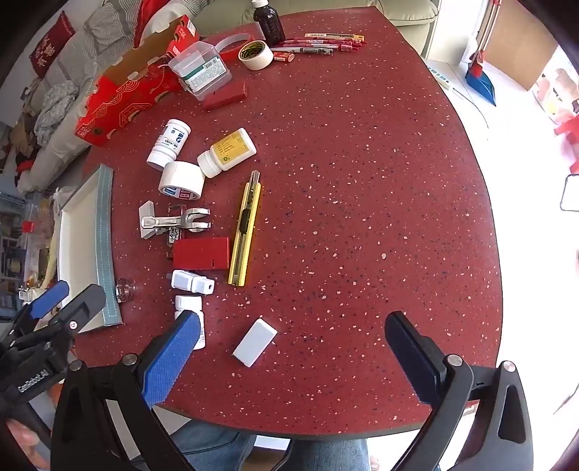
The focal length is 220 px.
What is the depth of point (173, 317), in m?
0.240
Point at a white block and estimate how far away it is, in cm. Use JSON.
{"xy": [262, 332], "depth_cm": 20.6}
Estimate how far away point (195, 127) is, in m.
0.275
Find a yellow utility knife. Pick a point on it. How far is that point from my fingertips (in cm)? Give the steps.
Where the fingertips would meet: at (293, 309), depth: about 12.9 cm
Yellow utility knife: at (248, 211), depth: about 22.8 cm
Forward = object depth - fingertip depth = 22.8 - 12.9 = 9.9 cm
Right of the fingertips: about -4.6 cm
Down from the fingertips: about -7.4 cm
Total distance = sqrt(forward^2 + right^2 + down^2) = sqrt(9.9^2 + (-4.6)^2 + (-7.4)^2) = 13.2 cm
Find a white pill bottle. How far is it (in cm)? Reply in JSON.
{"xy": [236, 148], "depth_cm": 21.7}
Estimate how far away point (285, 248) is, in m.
0.224
